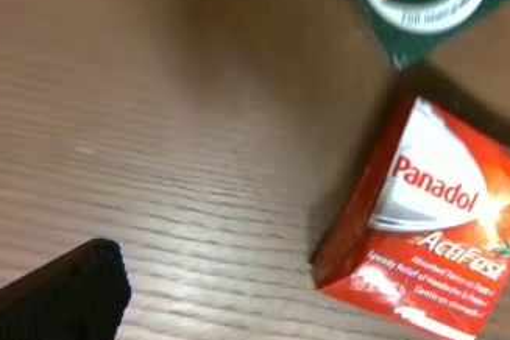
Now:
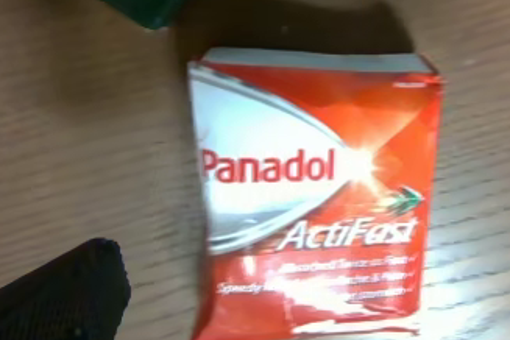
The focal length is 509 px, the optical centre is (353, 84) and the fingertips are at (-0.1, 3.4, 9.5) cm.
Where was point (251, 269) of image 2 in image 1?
[395, 249]
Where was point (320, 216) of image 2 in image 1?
[451, 233]
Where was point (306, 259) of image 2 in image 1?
[430, 260]
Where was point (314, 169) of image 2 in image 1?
[462, 200]
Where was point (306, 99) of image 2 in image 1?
[477, 153]
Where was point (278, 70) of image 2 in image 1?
[465, 128]
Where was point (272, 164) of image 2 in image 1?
[440, 184]
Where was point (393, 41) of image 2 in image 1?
out of view
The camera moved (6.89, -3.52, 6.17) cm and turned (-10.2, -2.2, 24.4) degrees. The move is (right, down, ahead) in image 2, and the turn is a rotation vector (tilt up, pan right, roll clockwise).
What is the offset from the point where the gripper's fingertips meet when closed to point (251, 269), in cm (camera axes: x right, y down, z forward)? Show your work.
Match in image 1: (395, 249)
Lens distortion: small
Corrected for the turn = (395, 249) rotated by (10.2, 2.2, -24.4) degrees = (456, 122)
Disparity in x = 456 − 251 = 205 px
Pixels from centre = 456 − 353 = 103 px
Depth = (focal length × move right − pixels from centre × move ahead) ÷ disparity = (509 × 6.89 − 103 × 6.17) ÷ 205 = (3507.01 − 635.51) ÷ 205 = 2871.5 ÷ 205 = 14.0 cm
Right of the camera = (x − centre x) × depth ÷ focal length = (251 − 353) × 14.0 ÷ 509 = -2.8 cm
Down from the camera = (y − centre y) × depth ÷ focal length = (269 − 84) × 14.0 ÷ 509 = 5.1 cm
Offset = (right, down, depth) − fingertips = (-2.8, 5.1, 14.0) − (-0.1, 3.4, 9.5) = (-2.7, 1.7, 4.5) cm
Between the fingers? no
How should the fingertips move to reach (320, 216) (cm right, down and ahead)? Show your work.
Match in image 1: (451, 233)
Lens distortion: small
Corrected for the turn = (451, 233) rotated by (10.2, 2.2, -24.4) degrees = (501, 86)
Disparity in x = 501 − 320 = 181 px
Pixels from centre = 501 − 353 = 148 px
Depth = (focal length × move right − pixels from centre × move ahead) ÷ disparity = (509 × 6.89 − 148 × 6.17) ÷ 181 = (3507.01 − 913.16) ÷ 181 = 2593.85 ÷ 181 = 14.3 cm
Right of the camera = (x − centre x) × depth ÷ focal length = (320 − 353) × 14.3 ÷ 509 = -0.9 cm
Down from the camera = (y − centre y) × depth ÷ focal length = (216 − 84) × 14.3 ÷ 509 = 3.7 cm
Offset = (right, down, depth) − fingertips = (-0.9, 3.7, 14.3) − (-0.1, 3.4, 9.5) = (-0.8, 0.3, 4.8) cm
Between the fingers? no
